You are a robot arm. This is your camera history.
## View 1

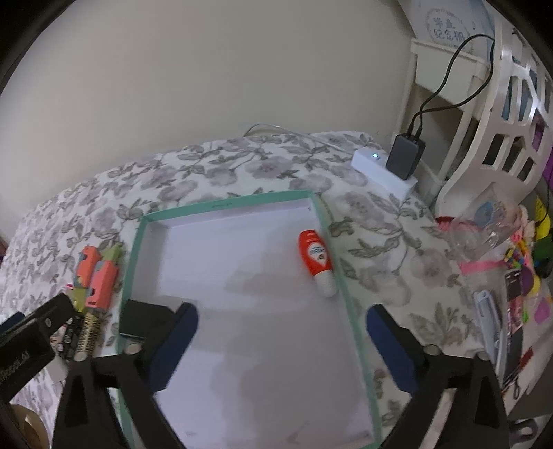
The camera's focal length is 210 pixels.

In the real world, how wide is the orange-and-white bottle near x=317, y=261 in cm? 2.6 centimetres
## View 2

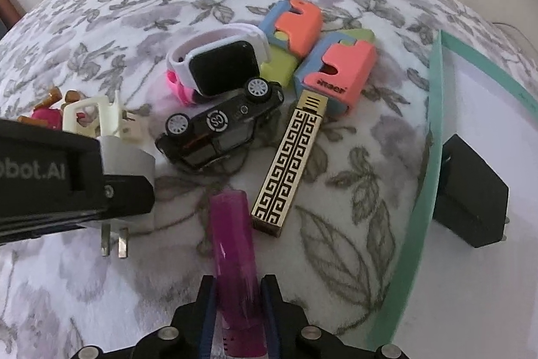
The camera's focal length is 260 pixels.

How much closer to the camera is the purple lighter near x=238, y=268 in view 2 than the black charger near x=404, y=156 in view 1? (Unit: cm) 13.4 centimetres
